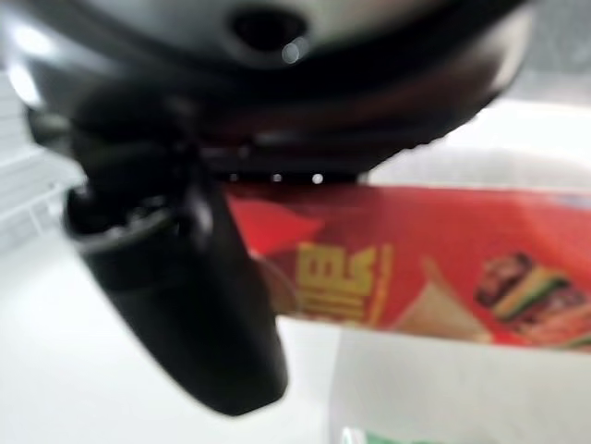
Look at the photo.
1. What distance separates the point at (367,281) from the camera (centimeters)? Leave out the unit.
9
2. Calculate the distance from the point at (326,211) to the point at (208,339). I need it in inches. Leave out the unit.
2
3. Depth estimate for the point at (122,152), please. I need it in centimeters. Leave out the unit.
5
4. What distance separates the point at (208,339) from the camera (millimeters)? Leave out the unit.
63
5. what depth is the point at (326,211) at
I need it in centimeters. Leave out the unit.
9
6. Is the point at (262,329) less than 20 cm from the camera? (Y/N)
Y
